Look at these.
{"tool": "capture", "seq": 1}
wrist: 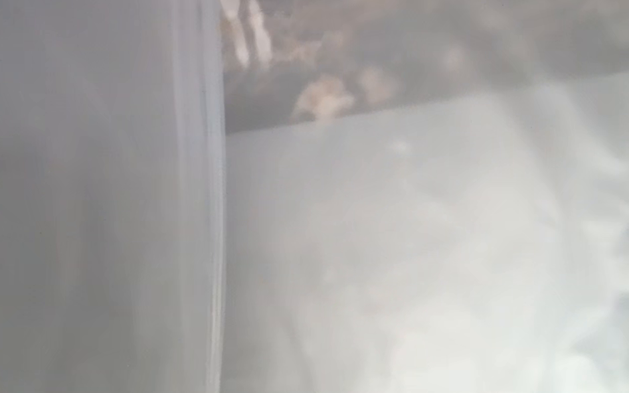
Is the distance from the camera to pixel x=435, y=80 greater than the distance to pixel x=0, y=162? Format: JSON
{"value": true}

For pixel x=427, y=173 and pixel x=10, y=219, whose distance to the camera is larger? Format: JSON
{"value": "pixel x=427, y=173"}

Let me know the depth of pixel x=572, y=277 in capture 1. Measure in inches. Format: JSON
{"value_in": 5.3}

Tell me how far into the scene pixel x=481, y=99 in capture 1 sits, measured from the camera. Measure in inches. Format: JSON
{"value_in": 5.1}

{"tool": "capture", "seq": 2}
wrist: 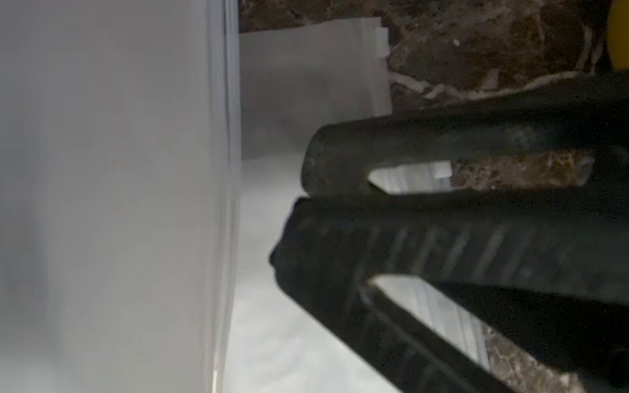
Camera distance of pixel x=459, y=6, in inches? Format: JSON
{"value_in": 9.7}

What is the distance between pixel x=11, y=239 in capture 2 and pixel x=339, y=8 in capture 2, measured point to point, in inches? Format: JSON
{"value_in": 6.7}

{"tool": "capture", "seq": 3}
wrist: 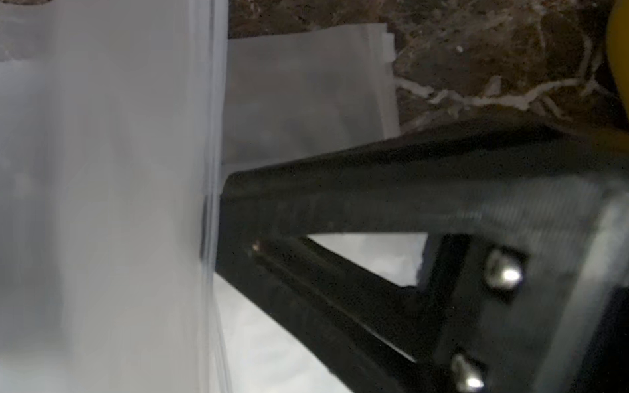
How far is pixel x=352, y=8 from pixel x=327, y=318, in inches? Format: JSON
{"value_in": 6.5}

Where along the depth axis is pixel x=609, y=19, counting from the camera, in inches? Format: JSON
{"value_in": 11.1}

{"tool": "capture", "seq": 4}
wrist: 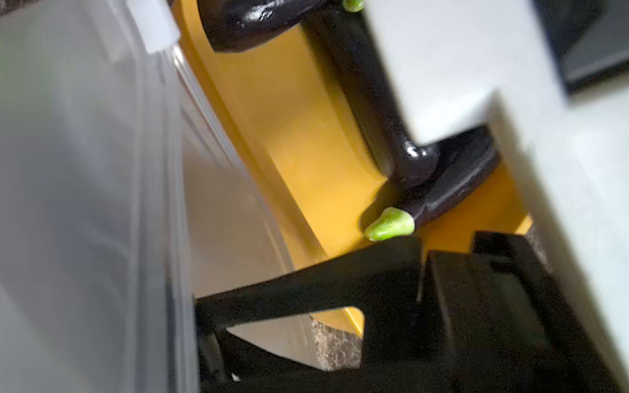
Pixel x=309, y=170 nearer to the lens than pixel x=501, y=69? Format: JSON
{"value": false}

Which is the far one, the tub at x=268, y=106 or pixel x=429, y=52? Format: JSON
{"value": "tub at x=268, y=106"}

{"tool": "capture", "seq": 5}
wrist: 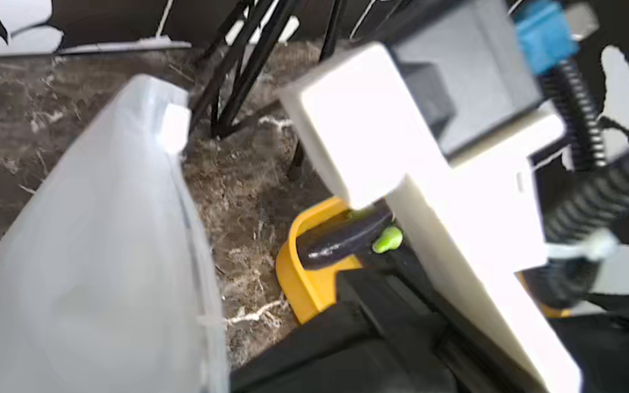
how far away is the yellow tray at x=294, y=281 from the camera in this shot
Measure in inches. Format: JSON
{"value_in": 19.7}

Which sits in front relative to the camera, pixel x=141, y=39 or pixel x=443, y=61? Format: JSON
{"value": "pixel x=443, y=61"}

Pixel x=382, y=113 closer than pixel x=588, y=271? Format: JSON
{"value": true}

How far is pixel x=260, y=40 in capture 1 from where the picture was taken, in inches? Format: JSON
{"value_in": 4.5}

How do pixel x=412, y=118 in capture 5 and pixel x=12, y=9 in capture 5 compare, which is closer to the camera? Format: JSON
{"value": "pixel x=412, y=118 in capture 5"}

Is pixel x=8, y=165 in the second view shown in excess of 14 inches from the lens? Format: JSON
{"value": false}

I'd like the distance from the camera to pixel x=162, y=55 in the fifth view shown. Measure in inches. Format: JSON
{"value_in": 24.3}

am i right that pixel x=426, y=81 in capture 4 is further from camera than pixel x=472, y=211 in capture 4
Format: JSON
{"value": false}

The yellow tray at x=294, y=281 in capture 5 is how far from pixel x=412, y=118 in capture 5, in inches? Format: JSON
{"value_in": 16.2}

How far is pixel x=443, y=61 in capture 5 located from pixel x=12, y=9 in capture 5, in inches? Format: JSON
{"value_in": 22.1}

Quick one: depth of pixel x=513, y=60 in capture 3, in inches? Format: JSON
{"value_in": 10.2}

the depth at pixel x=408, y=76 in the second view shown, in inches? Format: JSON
{"value_in": 9.0}

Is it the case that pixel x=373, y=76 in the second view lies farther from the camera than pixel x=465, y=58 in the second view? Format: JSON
{"value": false}

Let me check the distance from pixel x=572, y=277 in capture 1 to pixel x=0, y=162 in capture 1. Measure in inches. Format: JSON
{"value_in": 5.9}

